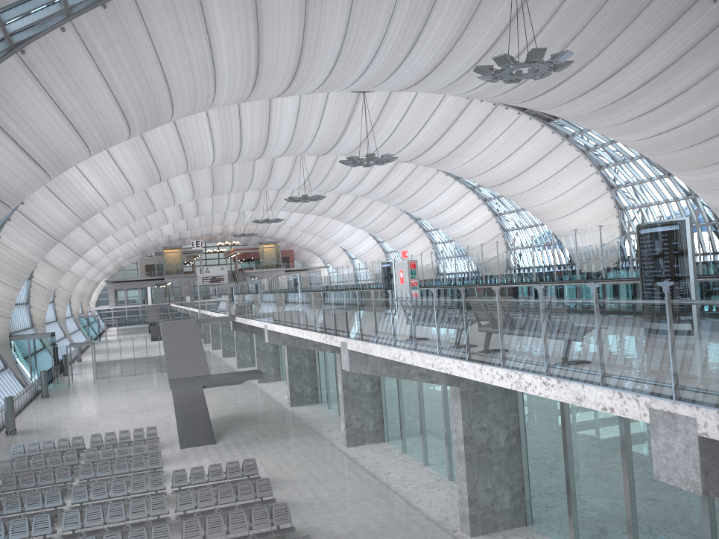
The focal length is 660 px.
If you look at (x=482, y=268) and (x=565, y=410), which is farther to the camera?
(x=482, y=268)

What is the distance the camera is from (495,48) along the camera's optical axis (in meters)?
33.0

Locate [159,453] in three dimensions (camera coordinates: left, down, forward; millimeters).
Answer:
(6881, 6308, 22619)

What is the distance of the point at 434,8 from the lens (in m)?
29.5

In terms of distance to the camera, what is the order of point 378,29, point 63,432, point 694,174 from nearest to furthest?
1. point 378,29
2. point 63,432
3. point 694,174

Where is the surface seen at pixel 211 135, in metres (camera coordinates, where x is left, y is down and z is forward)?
(10.16, -9.16, 45.33)

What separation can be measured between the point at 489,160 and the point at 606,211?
11226 millimetres

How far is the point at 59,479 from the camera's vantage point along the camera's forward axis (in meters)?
21.4

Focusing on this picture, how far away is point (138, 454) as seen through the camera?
79.9 ft

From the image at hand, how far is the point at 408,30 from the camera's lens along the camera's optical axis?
3049cm

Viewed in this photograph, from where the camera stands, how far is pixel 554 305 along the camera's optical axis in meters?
7.41

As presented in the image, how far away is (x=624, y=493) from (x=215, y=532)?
31.2 feet

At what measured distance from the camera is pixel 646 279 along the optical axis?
35.5ft

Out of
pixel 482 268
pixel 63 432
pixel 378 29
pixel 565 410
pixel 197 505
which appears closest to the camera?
pixel 565 410

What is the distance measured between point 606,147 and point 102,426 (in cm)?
4015

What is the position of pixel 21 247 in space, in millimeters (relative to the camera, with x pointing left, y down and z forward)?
(22062, -1433, 43168)

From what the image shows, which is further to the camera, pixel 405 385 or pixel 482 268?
pixel 405 385

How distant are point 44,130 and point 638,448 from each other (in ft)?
79.8

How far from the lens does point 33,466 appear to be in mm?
23271

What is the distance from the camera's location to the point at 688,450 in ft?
18.8

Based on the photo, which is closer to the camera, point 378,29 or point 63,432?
point 378,29

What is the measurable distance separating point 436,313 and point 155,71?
21241 millimetres

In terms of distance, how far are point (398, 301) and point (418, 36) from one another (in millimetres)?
22473
